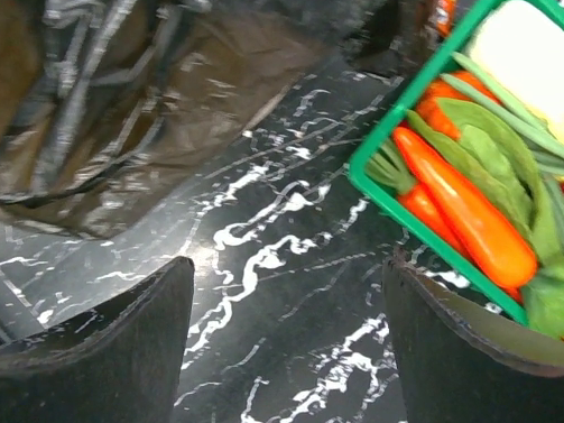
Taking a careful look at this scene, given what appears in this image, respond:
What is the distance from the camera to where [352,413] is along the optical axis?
44.3 centimetres

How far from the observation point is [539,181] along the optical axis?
0.37 metres

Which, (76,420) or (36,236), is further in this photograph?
(36,236)

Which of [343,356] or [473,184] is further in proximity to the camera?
[343,356]

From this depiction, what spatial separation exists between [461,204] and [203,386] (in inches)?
11.58

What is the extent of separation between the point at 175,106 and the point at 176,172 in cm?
2.5

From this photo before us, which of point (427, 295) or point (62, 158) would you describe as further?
point (62, 158)

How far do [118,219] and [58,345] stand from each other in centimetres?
9.4

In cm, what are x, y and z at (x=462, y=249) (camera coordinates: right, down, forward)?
(16.5, 3.5, 39.5)

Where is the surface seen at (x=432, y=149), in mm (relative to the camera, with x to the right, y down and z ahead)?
(130, -53, 375)

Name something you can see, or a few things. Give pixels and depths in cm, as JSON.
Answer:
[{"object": "bag", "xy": [156, 62], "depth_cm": 13.7}]

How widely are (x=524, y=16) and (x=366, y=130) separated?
0.561 ft

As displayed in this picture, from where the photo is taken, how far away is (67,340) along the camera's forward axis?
0.08 meters

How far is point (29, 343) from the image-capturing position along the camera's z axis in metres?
0.08

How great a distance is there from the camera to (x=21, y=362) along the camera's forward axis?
6.4 cm

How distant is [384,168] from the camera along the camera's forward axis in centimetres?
40.2

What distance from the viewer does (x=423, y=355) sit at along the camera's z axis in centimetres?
10.3

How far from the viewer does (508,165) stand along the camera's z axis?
1.233 feet
